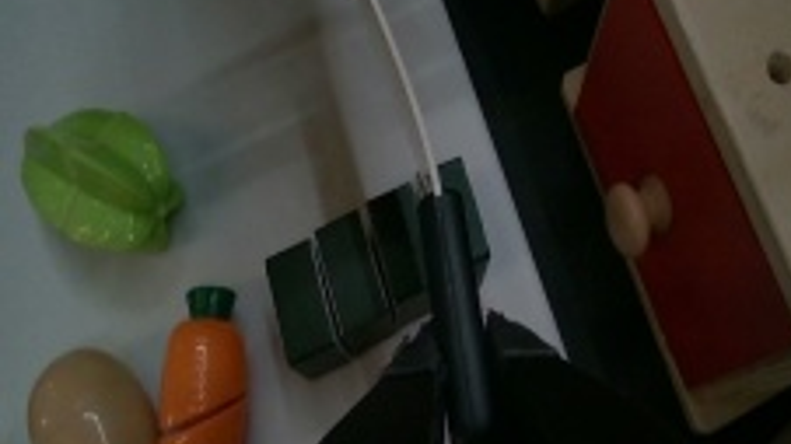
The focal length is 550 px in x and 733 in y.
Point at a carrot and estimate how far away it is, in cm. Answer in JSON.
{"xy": [204, 410], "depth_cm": 22.8}
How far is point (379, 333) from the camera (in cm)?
24.8
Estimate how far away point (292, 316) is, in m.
0.227
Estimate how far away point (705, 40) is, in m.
0.174
